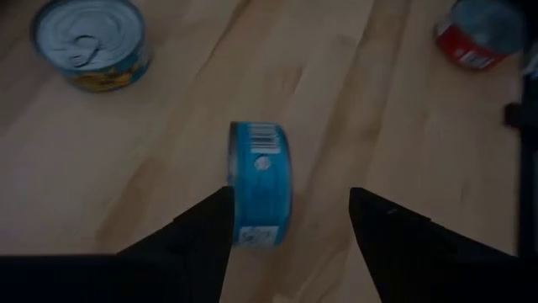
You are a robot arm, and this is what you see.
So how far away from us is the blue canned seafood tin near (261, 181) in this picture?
15.0 centimetres
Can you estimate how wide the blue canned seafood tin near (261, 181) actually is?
3.5 centimetres
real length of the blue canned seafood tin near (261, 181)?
7.5 centimetres
